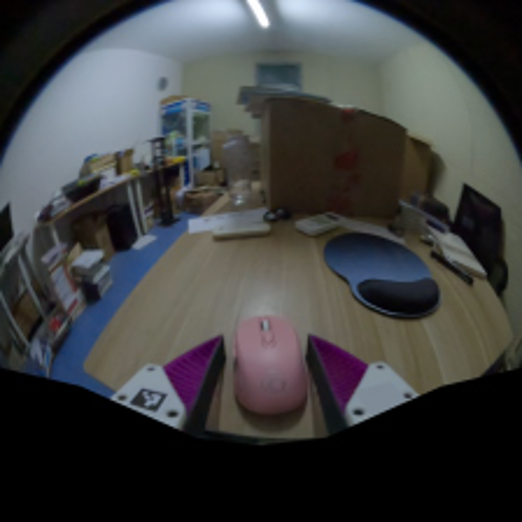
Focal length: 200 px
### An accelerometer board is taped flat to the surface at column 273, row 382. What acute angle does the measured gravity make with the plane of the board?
74 degrees.

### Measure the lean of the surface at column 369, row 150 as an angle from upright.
0 degrees.

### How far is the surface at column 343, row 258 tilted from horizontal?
1 degree.

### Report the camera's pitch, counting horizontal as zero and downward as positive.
33 degrees.

